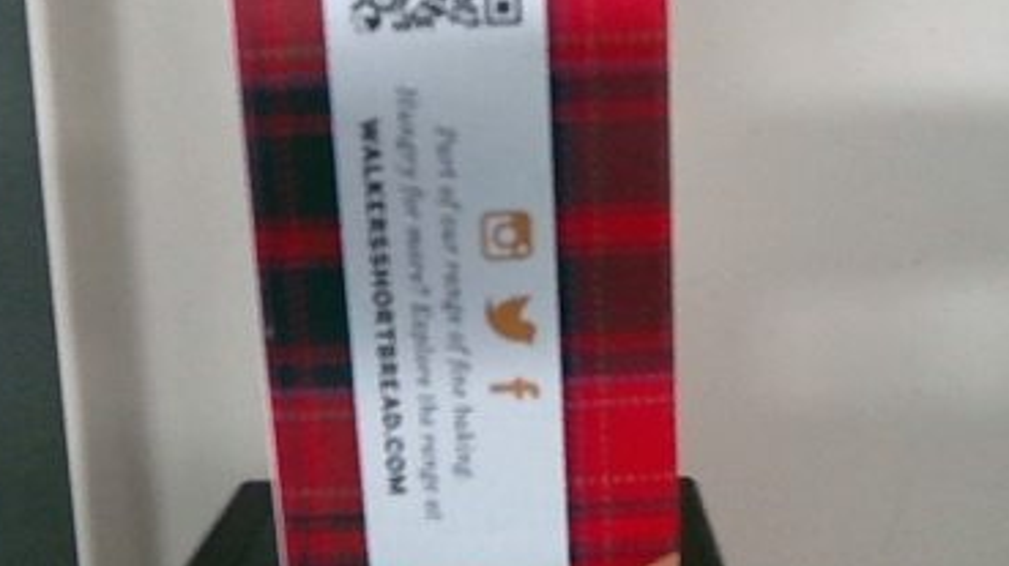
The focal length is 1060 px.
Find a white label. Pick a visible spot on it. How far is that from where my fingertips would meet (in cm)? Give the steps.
Where the fingertips would meet: pixel (456, 513), depth: about 16.3 cm
White label: pixel (433, 187), depth: about 10.3 cm
Ahead = object depth - fingertip depth = 10.3 - 16.3 = -6.0 cm
Right of the fingertips: about 0.2 cm
Down from the fingertips: about -5.1 cm
Distance = sqrt(ahead^2 + right^2 + down^2) = sqrt((-6.0)^2 + 0.2^2 + (-5.1)^2) = 7.9 cm
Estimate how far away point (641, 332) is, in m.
0.106
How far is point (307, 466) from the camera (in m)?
0.107
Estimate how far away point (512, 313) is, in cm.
10.6
